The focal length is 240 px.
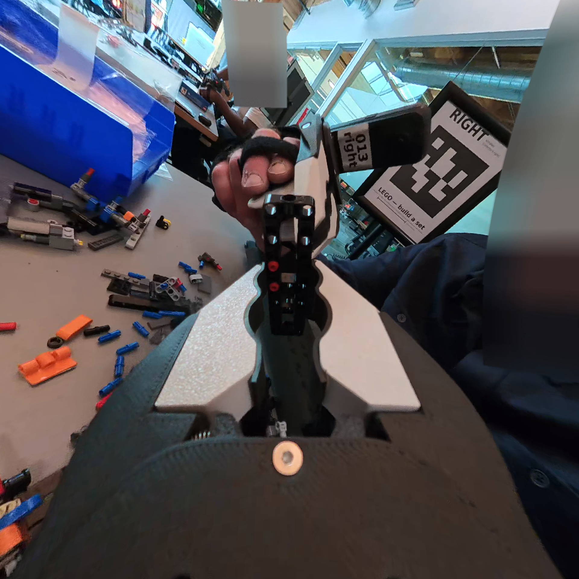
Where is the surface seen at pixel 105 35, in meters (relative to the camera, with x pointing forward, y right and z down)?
(0.341, -0.258, -0.357)

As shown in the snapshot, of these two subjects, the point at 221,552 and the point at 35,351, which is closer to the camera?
the point at 221,552

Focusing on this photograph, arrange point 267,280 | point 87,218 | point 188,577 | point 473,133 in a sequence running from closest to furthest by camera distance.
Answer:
point 188,577 → point 267,280 → point 87,218 → point 473,133

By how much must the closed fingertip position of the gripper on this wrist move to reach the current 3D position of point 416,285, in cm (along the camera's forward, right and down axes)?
(25.3, 21.2, 0.9)

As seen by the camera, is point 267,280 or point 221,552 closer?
point 221,552

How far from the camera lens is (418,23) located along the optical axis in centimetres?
263.8

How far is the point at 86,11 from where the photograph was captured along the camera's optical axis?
3321mm

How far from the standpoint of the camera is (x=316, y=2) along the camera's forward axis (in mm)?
4579

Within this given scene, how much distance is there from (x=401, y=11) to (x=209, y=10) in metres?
4.011

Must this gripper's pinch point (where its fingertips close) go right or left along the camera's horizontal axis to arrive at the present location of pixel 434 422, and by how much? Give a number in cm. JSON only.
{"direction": "right", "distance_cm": 3.5}

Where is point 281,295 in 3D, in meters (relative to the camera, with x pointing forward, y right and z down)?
(0.131, -0.004, 0.003)

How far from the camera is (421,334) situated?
1.242 feet

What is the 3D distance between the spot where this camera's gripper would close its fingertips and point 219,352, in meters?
0.086

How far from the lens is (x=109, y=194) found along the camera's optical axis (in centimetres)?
29.0

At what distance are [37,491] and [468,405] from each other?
18.9 cm

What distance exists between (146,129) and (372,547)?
1.758 feet

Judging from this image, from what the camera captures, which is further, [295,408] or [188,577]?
[295,408]

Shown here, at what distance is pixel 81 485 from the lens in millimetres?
49

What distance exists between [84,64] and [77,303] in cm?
37.6

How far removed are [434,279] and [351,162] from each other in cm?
26.2

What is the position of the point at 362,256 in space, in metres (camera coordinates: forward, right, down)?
(2.484, 0.748, -0.335)

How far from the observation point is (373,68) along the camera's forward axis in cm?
363.4

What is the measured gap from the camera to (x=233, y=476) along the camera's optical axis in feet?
0.153

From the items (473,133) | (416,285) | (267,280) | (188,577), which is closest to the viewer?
(188,577)

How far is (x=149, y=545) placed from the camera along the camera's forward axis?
39 mm

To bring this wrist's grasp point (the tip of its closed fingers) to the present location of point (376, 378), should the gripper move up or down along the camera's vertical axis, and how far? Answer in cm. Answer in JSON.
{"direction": "down", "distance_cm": 4.1}

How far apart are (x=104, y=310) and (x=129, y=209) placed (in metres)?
0.179
